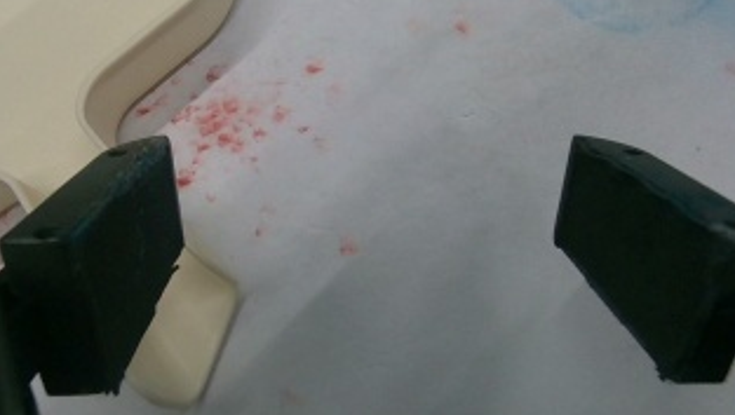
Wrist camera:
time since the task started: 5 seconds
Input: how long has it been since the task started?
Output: it's been 5 seconds.
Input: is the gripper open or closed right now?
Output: it's open.
Input: Okay, the white table at column 456, row 305 versus the cream dustpan at column 10, row 94: which one's closer to the camera? Reply in plain English.
Output: I'd say the white table.
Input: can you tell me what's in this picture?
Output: a pair of black gripper fingers is over a white surface scattered with small red bits, with smooth cream plastic pieces on the left and a patch of light blue at the top right.
